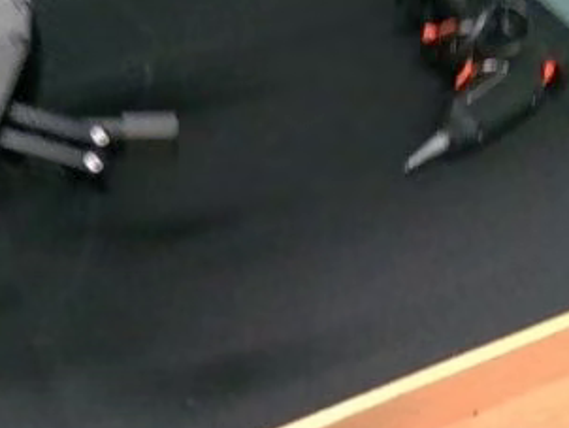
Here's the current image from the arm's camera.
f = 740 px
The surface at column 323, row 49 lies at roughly forty-five centimetres from the camera.
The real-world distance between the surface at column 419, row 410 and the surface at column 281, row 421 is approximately five centimetres.
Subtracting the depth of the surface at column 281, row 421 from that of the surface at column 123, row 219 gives seven centimetres.
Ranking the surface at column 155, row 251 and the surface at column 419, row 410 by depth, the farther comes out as the surface at column 155, row 251.
